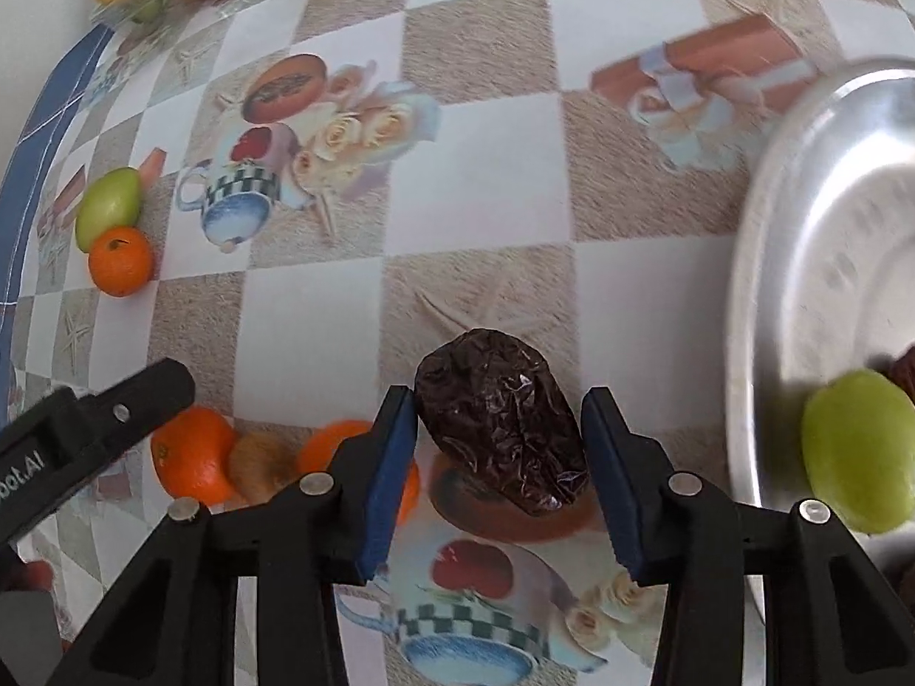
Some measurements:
From the camera's perspective, is 'to the left of the dark wrinkled date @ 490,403' a wrong description of where the green fruit @ 864,440 is? yes
To guide a person at the camera from the green fruit @ 864,440 to the dark wrinkled date, do I say go left or right? left
